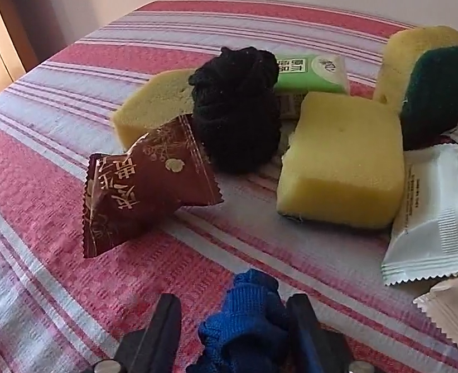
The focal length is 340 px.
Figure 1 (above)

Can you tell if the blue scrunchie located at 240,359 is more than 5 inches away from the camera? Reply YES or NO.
NO.
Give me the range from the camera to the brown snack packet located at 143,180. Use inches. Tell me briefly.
Somewhere near 5.6 inches.
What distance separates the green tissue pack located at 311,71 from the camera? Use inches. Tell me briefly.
Looks like 7.2 inches.
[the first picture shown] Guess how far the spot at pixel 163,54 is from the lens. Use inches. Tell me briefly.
Roughly 12.0 inches.
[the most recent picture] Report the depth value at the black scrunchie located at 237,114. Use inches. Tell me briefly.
About 5.8 inches.
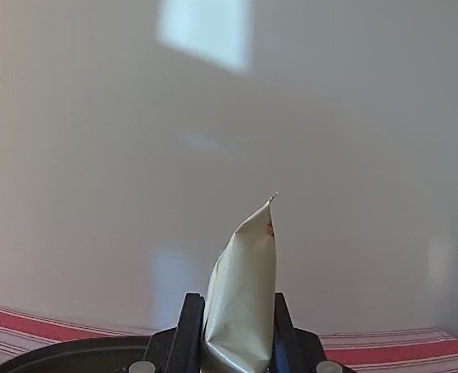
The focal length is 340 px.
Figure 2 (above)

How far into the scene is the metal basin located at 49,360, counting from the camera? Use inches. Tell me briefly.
Maybe 9.0 inches.
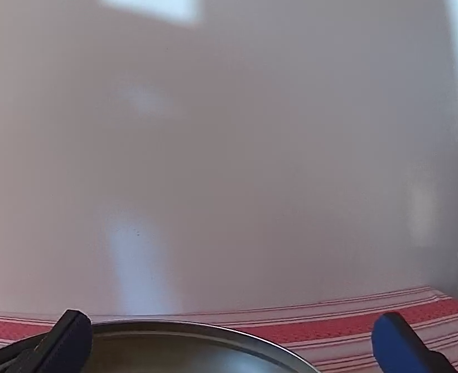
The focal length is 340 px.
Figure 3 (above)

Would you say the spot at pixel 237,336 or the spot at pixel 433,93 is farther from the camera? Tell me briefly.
The more distant is the spot at pixel 433,93.
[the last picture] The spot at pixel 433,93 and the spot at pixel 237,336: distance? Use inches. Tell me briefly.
approx 19.4 inches
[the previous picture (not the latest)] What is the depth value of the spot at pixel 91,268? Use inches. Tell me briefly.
Roughly 18.3 inches.
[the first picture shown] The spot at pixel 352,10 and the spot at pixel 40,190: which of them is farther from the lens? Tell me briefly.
It would be the spot at pixel 352,10.
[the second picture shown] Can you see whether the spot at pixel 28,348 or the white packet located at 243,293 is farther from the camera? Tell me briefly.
It's the spot at pixel 28,348.
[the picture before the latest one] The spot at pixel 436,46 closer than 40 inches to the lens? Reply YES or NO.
YES.
